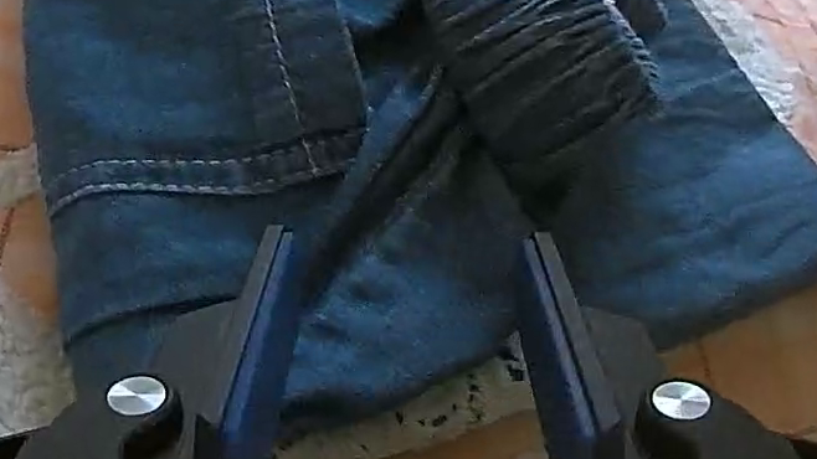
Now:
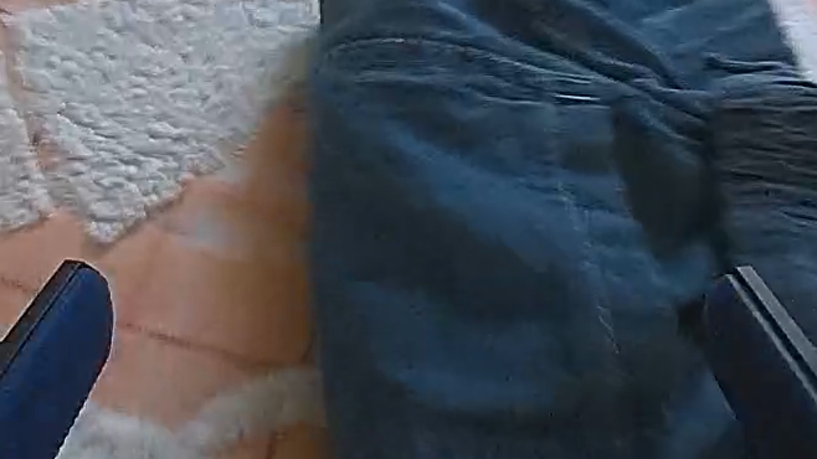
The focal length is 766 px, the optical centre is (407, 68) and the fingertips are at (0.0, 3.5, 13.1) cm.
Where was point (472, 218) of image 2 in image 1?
out of view
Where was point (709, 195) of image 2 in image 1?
out of view
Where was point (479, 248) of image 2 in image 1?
out of view
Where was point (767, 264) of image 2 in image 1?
out of view
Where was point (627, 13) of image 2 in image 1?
out of view
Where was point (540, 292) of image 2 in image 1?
[215, 17]
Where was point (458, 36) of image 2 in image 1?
out of view
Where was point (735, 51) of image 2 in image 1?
out of view
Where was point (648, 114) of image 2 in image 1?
out of view
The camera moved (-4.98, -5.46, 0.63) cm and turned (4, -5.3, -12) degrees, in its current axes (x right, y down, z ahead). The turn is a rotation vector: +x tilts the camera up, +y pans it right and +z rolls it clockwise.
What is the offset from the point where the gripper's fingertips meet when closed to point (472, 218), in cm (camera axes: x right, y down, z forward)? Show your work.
Match in image 1: out of view, so can't triangulate
Estimated depth: about 15.3 cm
Right of the camera = (x - centre x) * depth / focal length = (472 - 407) * 15.3 / 766 = 1.3 cm
Down from the camera = (y - centre y) * depth / focal length = (218 - 68) * 15.3 / 766 = 3.0 cm
Offset = (right, down, depth) - fingertips = (1.3, 3.0, 15.3) - (0.0, 3.5, 13.1) = (1.3, -0.5, 2.2) cm
Between the fingers? no
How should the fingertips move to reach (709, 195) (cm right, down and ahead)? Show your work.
Match in image 1: out of view, so can't triangulate
Estimated depth: about 17.1 cm
Right of the camera: about 7.2 cm
Down from the camera: about 3.0 cm
Offset = (right, down, depth) - fingertips = (7.2, 3.0, 17.1) - (0.0, 3.5, 13.1) = (7.2, -0.5, 4.0) cm
Between the fingers? no
